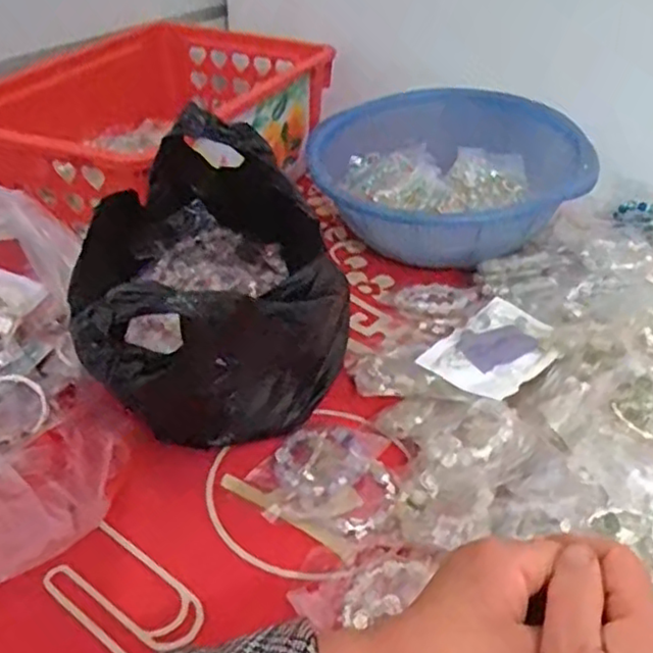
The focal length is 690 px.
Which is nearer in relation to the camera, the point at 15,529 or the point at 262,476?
the point at 15,529

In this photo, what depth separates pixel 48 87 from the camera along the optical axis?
648 mm

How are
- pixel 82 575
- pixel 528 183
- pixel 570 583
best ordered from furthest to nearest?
pixel 528 183, pixel 82 575, pixel 570 583

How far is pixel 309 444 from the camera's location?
475 millimetres

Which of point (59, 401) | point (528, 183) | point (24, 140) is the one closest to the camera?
point (59, 401)

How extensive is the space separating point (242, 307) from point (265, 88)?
32.8 cm

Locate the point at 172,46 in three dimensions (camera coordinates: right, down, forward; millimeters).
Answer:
(-185, -337, 835)

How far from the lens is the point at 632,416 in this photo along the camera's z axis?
1.345 ft

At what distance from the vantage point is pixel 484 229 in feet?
1.897

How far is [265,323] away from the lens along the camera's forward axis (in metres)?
0.419

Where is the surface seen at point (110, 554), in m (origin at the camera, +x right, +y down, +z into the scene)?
(-0.123, 0.130, 0.397)

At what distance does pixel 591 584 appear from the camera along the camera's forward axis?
11.78 inches

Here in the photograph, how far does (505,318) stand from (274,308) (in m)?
0.197

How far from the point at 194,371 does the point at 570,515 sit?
9.15 inches

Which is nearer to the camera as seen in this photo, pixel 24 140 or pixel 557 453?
pixel 557 453

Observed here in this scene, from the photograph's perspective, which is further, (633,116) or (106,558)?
(633,116)

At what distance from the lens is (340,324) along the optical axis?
53.6 cm

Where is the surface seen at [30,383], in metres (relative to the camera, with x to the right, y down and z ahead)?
(-0.208, 0.040, 0.488)

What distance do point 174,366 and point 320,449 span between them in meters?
0.124

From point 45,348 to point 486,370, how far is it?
32.1cm

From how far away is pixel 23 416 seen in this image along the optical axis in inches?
19.17

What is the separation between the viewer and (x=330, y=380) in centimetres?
52.3

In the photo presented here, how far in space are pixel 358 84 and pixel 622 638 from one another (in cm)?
64.4
